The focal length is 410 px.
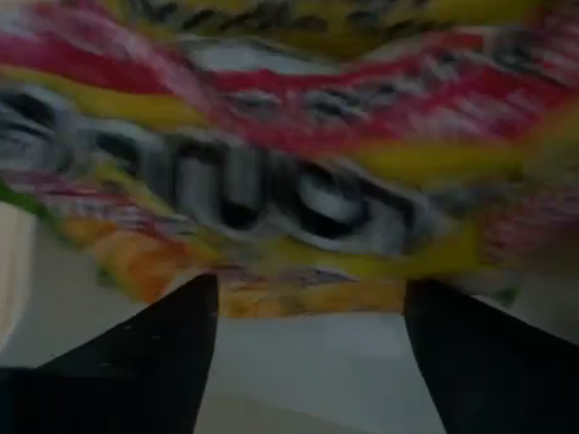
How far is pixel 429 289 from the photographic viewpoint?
0.095m

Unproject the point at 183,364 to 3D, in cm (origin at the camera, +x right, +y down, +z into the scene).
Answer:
(-2.0, 2.7, 7.6)

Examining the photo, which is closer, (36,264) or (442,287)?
(442,287)

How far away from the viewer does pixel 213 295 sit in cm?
9.5

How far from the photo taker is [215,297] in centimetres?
9.8

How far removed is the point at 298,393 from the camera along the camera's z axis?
0.153 m

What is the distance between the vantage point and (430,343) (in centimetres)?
9.2

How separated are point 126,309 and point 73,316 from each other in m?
0.025

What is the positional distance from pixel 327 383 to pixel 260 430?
0.110 ft

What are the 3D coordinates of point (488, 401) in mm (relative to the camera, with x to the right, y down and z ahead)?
(35, 33, 73)

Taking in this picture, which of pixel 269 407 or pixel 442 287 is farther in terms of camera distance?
pixel 269 407

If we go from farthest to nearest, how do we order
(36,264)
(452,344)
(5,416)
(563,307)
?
(36,264) > (563,307) > (452,344) > (5,416)

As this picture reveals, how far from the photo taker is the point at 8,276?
0.569ft

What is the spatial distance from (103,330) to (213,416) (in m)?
0.057

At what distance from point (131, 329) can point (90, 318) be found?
0.113 m

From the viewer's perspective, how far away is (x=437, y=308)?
0.292ft

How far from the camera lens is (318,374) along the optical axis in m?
0.151

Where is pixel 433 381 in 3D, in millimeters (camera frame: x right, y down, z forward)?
(32, 37, 92)

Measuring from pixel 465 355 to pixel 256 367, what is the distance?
0.094m

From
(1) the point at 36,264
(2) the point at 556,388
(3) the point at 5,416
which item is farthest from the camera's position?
(1) the point at 36,264

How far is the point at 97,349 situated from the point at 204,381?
33 millimetres

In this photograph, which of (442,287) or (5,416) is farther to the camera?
(442,287)

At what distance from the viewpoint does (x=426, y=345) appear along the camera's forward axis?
9.4 cm
